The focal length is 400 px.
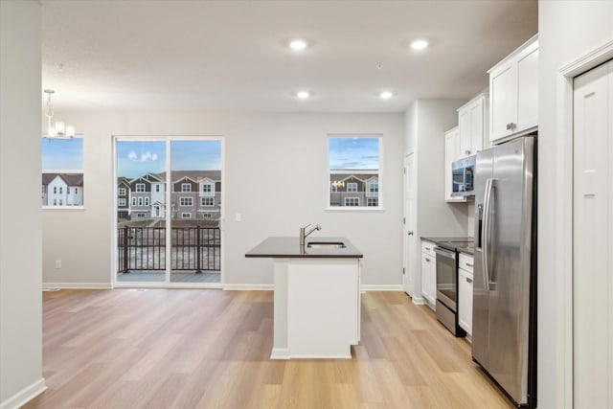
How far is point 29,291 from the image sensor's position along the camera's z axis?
2.70 metres

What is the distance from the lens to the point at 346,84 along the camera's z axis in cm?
475

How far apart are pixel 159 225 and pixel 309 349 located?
390 cm

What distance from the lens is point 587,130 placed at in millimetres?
2062

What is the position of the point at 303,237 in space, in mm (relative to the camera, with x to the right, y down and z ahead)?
(-33, 325, 4000)

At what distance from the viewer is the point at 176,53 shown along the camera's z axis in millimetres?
3768

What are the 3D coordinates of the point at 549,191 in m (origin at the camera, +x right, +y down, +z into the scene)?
(1.39, -0.08, 2.30)

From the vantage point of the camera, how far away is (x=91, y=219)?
6211 millimetres

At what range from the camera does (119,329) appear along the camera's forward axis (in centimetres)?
427

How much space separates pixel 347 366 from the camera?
10.8 feet

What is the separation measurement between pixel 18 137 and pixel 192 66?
197 centimetres

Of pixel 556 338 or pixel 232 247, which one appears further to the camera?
pixel 232 247

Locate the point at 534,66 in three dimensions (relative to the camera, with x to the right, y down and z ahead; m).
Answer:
(1.53, -0.93, 2.70)

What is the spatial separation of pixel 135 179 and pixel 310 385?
4.76 metres

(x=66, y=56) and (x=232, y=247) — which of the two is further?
(x=232, y=247)

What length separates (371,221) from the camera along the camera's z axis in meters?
6.25

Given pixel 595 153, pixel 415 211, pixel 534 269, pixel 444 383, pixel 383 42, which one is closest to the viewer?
pixel 595 153

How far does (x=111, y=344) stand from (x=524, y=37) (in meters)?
4.60

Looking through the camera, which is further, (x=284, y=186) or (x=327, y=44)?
(x=284, y=186)

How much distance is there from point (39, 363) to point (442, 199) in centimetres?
465

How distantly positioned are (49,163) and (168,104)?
228 cm

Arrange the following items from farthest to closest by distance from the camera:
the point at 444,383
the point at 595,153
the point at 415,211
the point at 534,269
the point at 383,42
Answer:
the point at 415,211 > the point at 383,42 > the point at 444,383 > the point at 534,269 > the point at 595,153

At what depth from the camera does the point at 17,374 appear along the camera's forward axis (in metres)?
2.59
